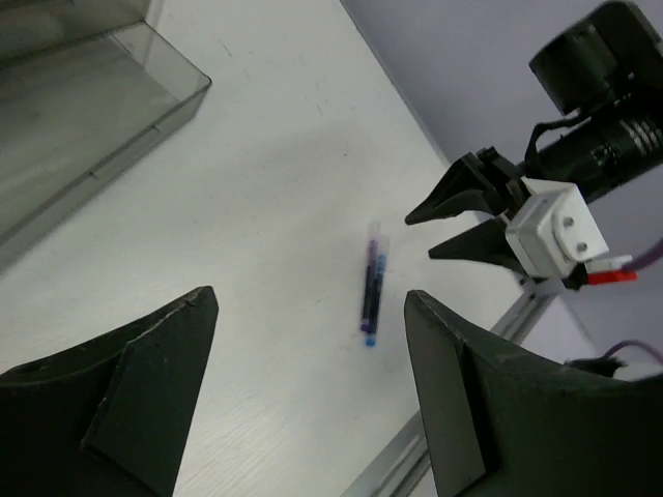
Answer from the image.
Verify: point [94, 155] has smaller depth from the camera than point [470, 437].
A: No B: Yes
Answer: A
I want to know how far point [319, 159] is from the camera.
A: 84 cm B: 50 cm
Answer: B
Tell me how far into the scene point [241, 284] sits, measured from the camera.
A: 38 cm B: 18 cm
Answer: A
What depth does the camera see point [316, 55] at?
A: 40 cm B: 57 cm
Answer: B
